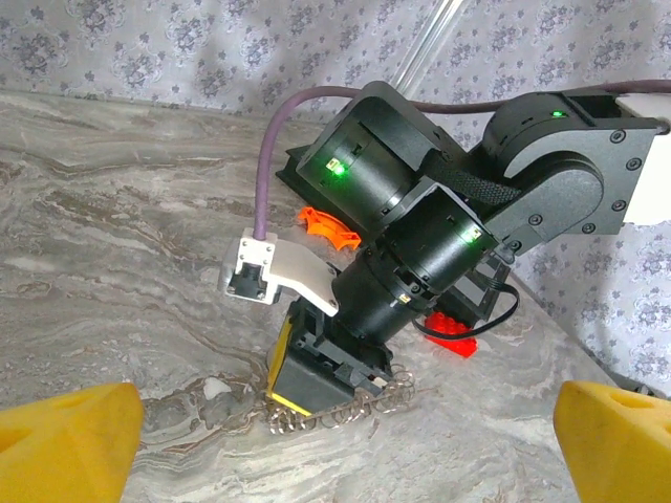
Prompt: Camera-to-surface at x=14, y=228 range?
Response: 34.5 cm

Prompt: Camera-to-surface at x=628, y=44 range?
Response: 64.6 cm

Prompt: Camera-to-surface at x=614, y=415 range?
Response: 7.4 cm

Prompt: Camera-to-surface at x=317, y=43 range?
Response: 71.0 cm

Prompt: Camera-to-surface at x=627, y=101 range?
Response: 21.8 cm

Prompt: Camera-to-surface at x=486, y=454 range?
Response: 41.8 cm

